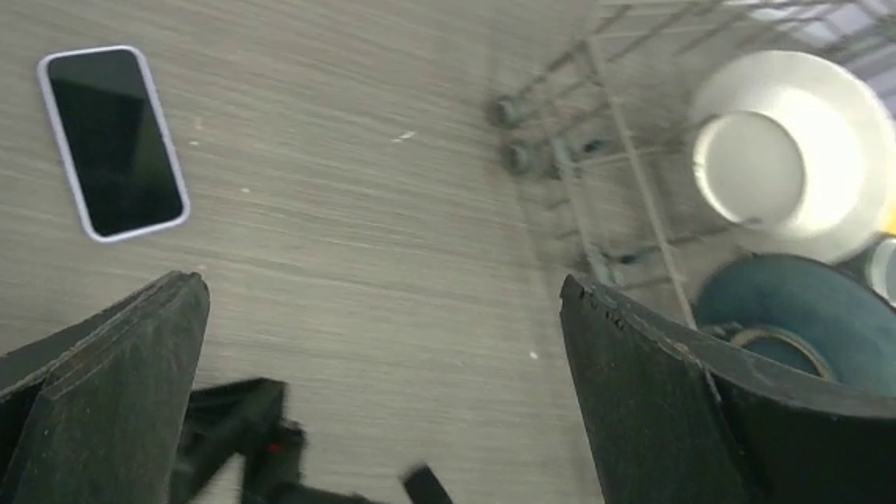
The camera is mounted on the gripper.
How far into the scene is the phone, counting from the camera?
The depth is 46.7 cm.

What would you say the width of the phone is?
7.8 cm wide.

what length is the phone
around 15.2 cm

